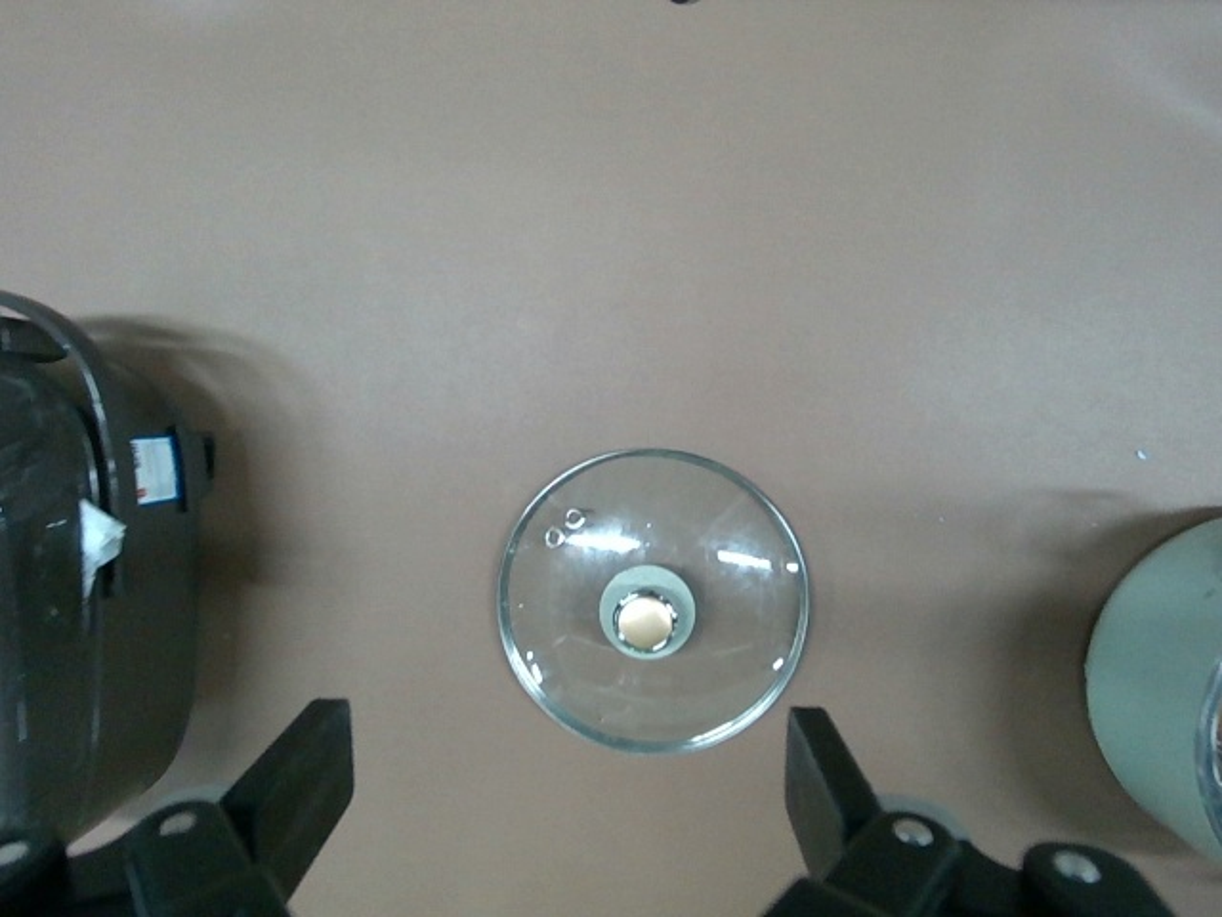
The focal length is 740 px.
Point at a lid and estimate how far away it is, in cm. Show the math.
Location: (655, 591)
Opposite edges: (501, 600), (808, 600)
Size in the image = 808 − 501 = 307 px
True size ≈ 24.0 cm
Distance = focal length × true size / size in the image = 740 × 24.0 / 307 = 57.9 cm
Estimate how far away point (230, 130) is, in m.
0.58
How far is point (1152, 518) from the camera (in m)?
0.55
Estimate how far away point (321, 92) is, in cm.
57.4
